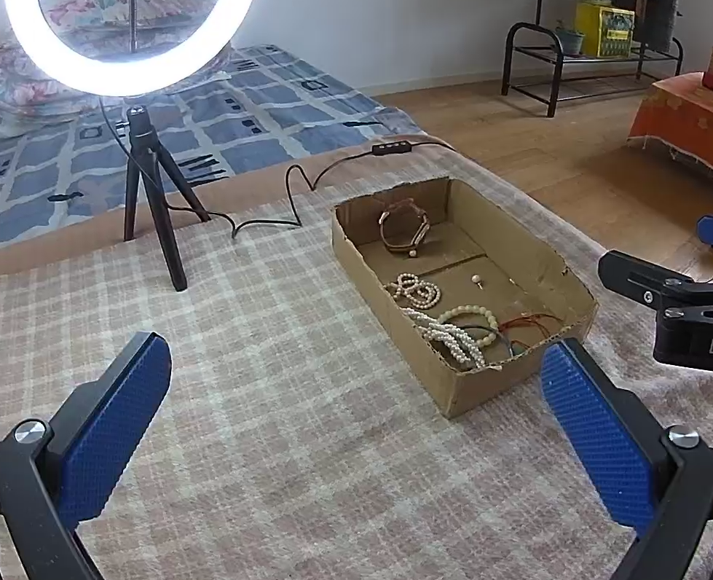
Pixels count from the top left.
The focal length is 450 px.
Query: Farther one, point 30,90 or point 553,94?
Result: point 553,94
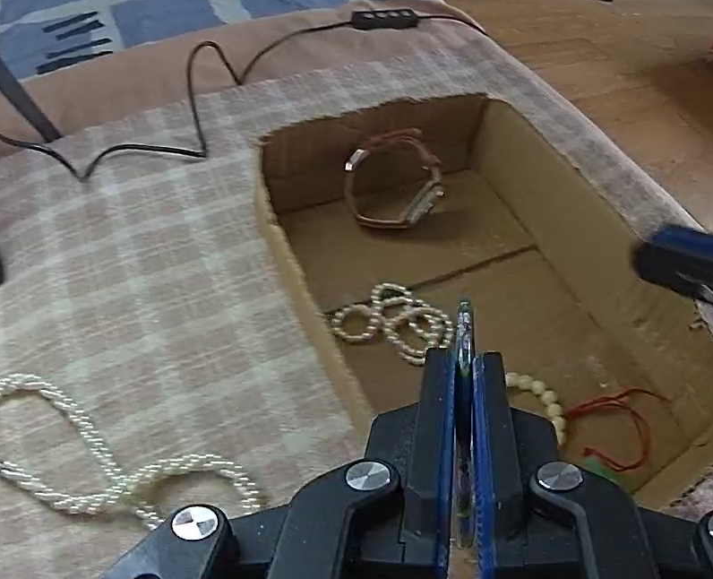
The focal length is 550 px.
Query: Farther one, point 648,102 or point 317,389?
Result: point 648,102
